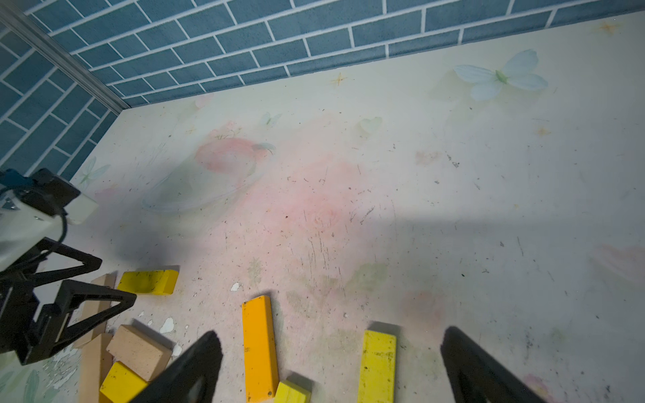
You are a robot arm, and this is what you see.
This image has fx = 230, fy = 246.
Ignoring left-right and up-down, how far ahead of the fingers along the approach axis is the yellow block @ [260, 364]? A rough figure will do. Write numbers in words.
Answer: Seven centimetres
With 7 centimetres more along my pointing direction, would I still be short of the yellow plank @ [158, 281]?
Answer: Yes
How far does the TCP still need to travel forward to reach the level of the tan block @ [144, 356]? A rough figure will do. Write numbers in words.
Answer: Ten centimetres
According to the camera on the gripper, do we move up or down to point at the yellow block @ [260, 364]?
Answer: Down
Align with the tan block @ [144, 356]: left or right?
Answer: Left
